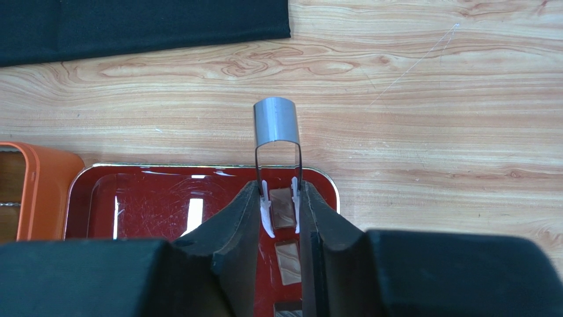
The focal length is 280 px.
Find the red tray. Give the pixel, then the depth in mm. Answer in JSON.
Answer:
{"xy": [132, 198], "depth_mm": 266}

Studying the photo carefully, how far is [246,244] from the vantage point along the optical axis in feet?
0.326

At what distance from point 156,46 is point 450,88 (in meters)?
0.292

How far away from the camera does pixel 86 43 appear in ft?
0.927

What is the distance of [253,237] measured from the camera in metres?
0.122

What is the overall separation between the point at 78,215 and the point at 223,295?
25.7 cm

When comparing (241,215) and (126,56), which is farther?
(126,56)

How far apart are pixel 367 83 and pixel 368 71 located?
12 mm

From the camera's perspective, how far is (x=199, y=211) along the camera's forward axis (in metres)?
0.263

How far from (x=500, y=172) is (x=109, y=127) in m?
0.375

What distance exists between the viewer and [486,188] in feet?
0.845

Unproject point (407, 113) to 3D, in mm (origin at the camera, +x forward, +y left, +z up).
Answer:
(271, -124, 42)

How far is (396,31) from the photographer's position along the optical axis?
283mm

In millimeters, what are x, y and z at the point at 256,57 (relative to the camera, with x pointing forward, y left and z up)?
(284, 22, 101)

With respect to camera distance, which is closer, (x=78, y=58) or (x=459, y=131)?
(x=459, y=131)

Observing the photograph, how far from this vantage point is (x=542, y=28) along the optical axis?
0.278m

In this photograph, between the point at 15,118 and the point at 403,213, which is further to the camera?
the point at 15,118

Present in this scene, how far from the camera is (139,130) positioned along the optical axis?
0.911 ft
